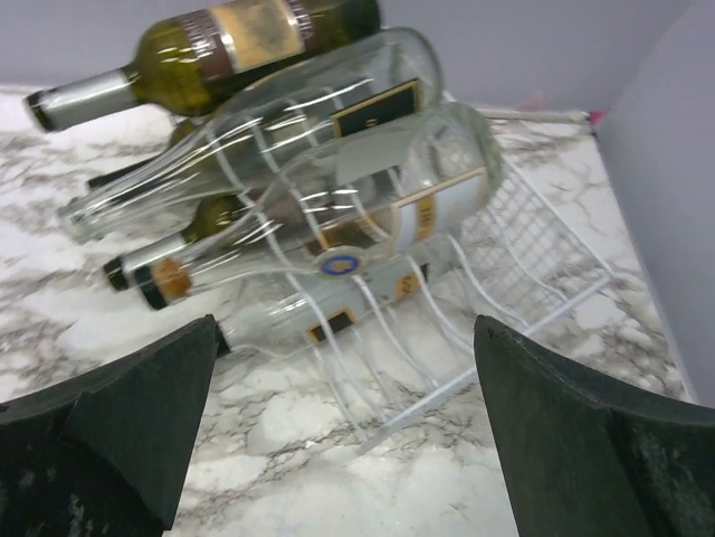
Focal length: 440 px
**If the image is cropped to the columns between its right edge and the black cap seen at x=142, y=274's center, is the wine bottle seen at x=349, y=178's center inside the crop? Answer in JSON.**
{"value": "yes"}

**Suppose the wine bottle seen at x=349, y=178 got nudged directly away from the black cap seen at x=142, y=274. Would it move to the right or left in the image? Answer in JSON.**
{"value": "right"}

